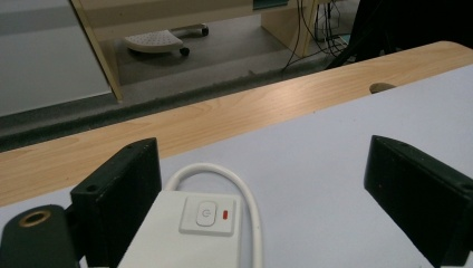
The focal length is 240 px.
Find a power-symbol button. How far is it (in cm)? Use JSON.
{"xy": [208, 207], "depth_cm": 18.0}
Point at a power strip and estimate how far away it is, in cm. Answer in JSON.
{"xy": [187, 236], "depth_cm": 16.7}
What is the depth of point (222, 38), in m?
1.819
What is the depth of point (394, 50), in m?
1.181
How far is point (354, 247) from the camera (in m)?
0.186
